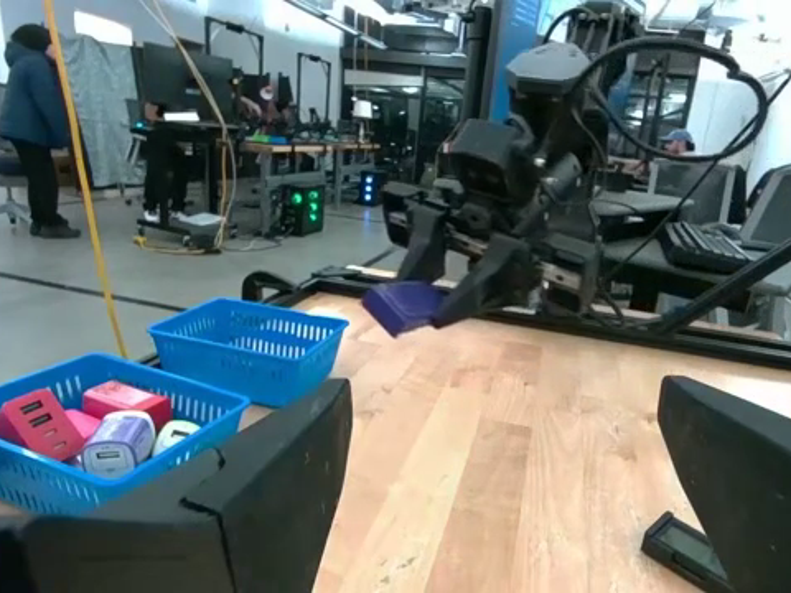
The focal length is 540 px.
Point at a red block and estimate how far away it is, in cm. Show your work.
Location: (111, 396)
Edges: (85, 395), (170, 412)
Span in the image = √((170 − 85)² + (412 − 395)²) = 87 px
Real span ≈ 5.8 cm
Distance = focal length × real span / span in the image = 540 × 5.8 / 87 = 36.0 cm
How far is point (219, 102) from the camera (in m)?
3.863
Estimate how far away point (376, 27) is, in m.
4.704
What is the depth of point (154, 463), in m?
0.301
